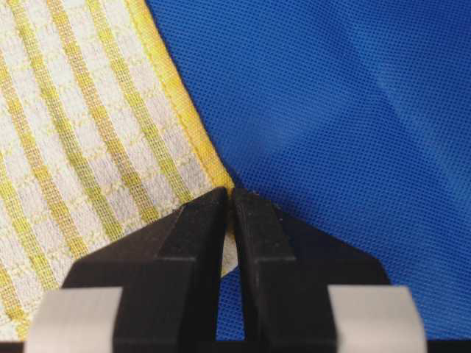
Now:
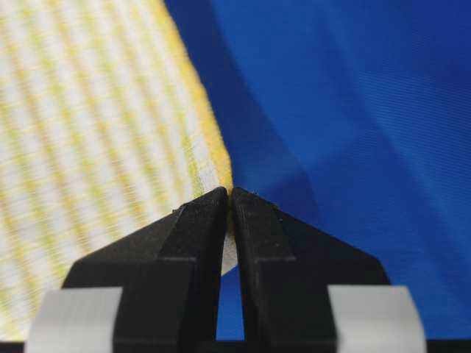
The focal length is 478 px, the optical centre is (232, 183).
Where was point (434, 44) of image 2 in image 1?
out of view
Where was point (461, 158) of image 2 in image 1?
out of view
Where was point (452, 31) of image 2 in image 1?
out of view
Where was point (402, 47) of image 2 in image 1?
out of view
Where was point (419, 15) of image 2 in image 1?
out of view
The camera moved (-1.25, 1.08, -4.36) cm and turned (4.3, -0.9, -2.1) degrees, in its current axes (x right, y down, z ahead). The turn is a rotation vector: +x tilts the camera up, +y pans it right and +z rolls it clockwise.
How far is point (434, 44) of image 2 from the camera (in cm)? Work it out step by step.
In image 1: out of view, so can't triangulate
Depth by eye: about 23.6 cm
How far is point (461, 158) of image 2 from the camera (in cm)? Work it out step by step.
In image 1: out of view, so can't triangulate
Depth by eye: about 22.6 cm
